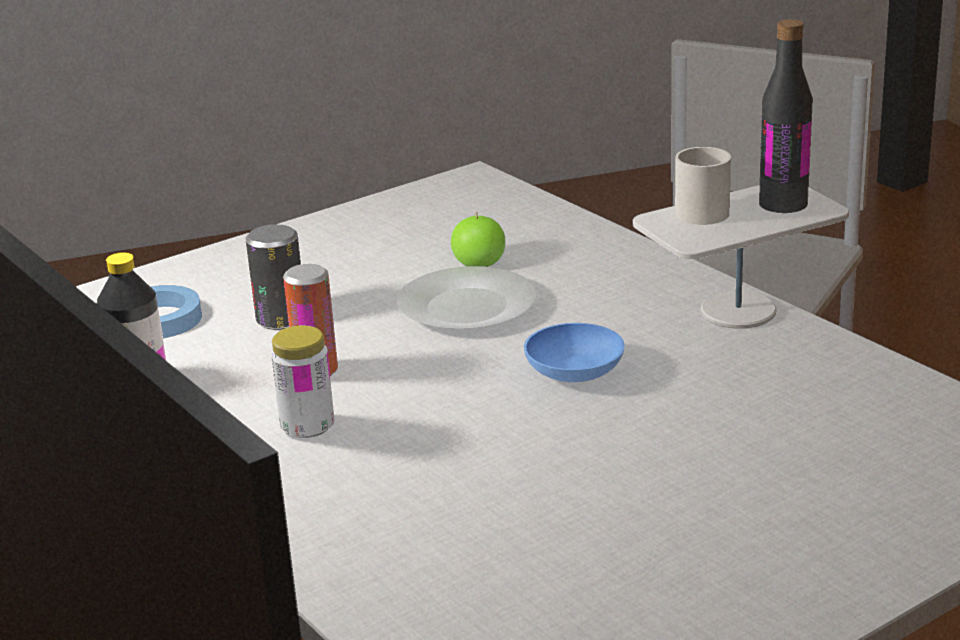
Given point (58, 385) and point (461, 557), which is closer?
point (58, 385)

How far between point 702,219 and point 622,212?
107.44 inches

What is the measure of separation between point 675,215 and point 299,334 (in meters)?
0.51

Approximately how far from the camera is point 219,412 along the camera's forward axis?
100.3cm

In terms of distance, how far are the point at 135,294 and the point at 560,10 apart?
3.01 metres

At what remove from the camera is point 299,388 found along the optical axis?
1764 millimetres

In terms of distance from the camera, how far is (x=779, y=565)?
154.2 cm

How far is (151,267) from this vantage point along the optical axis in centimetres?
223.4

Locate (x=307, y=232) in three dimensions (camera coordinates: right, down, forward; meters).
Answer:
(-0.250, -0.127, 2.316)

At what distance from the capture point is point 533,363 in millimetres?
1867

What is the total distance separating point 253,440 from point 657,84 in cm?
402.2

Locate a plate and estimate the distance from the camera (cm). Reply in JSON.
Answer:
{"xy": [466, 297], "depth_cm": 209.0}

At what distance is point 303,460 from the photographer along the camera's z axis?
175.7 centimetres

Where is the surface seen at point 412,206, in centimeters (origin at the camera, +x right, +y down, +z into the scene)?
(-10.1, -16.9, 238.3)

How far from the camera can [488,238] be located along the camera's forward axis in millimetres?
2137

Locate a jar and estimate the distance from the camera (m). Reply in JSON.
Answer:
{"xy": [302, 381], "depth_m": 1.760}

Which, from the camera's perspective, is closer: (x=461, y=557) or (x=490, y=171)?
(x=461, y=557)

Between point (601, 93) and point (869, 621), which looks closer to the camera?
point (869, 621)

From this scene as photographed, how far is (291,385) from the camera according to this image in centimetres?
176.3
